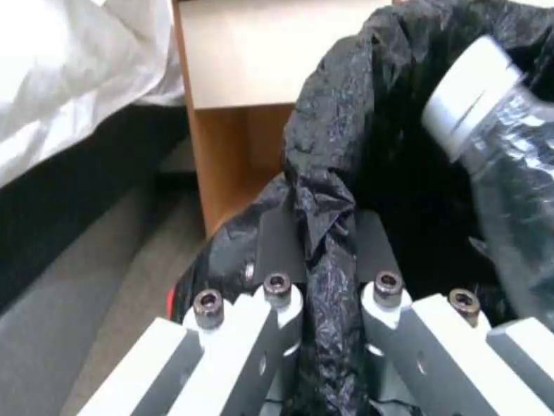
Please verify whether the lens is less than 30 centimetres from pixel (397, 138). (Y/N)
Y.
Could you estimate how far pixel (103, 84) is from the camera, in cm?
Around 46.9 centimetres.
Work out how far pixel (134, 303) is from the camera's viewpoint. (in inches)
Estimated at 28.0 inches.
